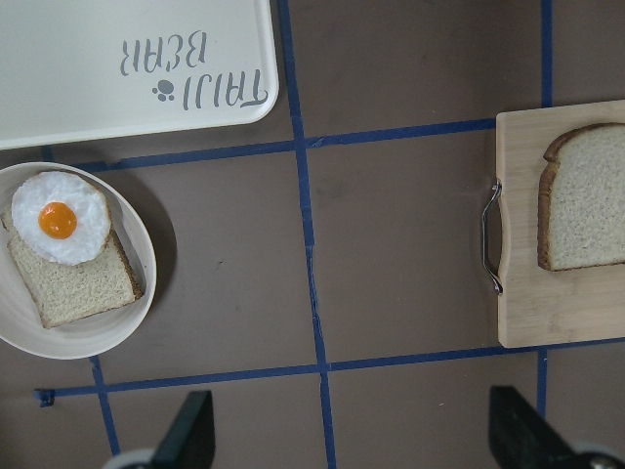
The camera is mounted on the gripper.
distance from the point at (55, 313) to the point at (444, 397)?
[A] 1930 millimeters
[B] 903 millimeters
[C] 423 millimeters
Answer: [C] 423 millimeters
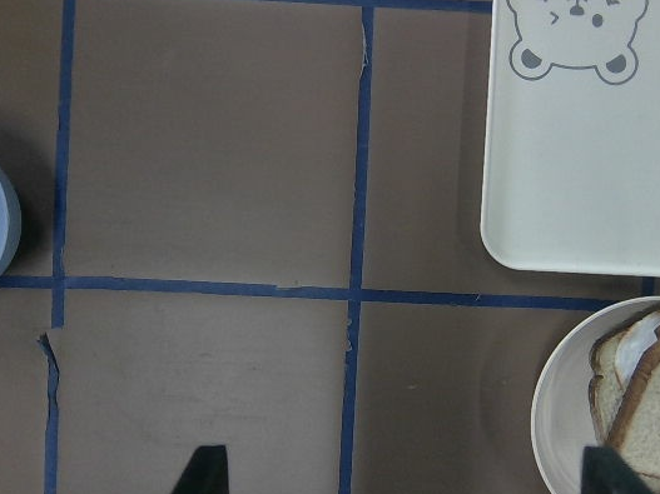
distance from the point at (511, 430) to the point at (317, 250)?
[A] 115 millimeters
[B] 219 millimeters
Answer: [B] 219 millimeters
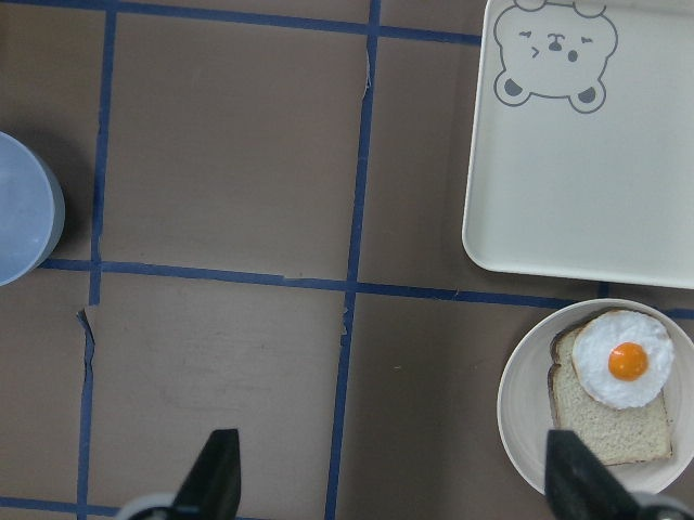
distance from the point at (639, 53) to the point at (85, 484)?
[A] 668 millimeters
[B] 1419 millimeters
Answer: [A] 668 millimeters
